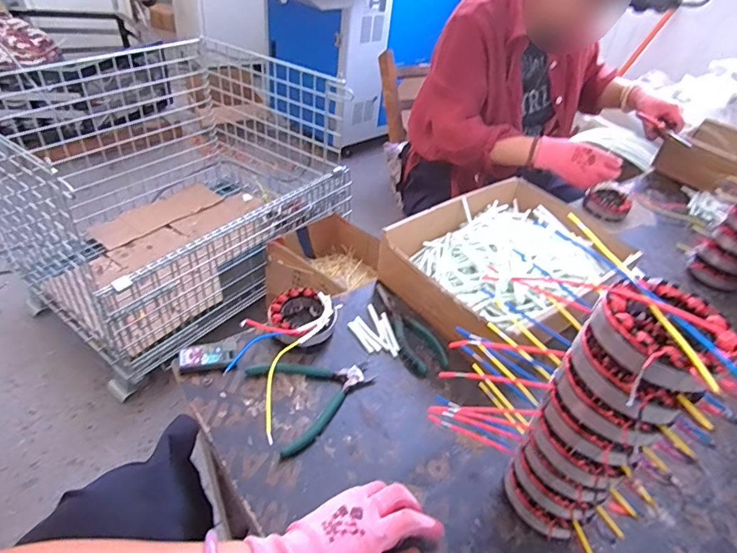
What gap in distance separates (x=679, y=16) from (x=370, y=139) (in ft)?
3.980

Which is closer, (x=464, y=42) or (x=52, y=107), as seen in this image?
(x=464, y=42)

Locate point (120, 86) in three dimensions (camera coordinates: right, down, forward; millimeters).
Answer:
(-748, -571, 1370)

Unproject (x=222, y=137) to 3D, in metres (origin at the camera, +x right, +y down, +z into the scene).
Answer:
(-0.541, -0.514, 1.694)

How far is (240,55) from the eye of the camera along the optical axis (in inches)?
57.35

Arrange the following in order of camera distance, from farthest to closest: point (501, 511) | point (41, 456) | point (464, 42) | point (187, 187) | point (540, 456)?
point (187, 187), point (41, 456), point (464, 42), point (501, 511), point (540, 456)

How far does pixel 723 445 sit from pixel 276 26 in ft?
7.065

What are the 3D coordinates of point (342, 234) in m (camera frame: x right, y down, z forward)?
(-0.073, -0.116, 1.284)

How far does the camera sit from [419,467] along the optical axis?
0.496 meters

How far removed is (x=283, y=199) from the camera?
1.239 meters

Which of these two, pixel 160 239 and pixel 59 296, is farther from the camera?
pixel 160 239

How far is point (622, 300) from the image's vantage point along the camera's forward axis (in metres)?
0.334

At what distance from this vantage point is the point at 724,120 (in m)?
1.201

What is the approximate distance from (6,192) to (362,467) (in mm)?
1140

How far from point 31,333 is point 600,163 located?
4.831 ft

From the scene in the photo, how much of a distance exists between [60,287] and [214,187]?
697 millimetres

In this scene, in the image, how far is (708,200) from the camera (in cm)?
100.3

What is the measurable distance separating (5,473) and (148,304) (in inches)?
19.02

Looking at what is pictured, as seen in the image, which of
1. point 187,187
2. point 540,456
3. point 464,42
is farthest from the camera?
point 187,187

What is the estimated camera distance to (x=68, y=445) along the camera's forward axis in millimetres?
1052

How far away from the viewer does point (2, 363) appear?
46.70 inches

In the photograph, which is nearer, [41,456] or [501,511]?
[501,511]

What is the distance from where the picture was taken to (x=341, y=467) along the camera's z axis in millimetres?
484
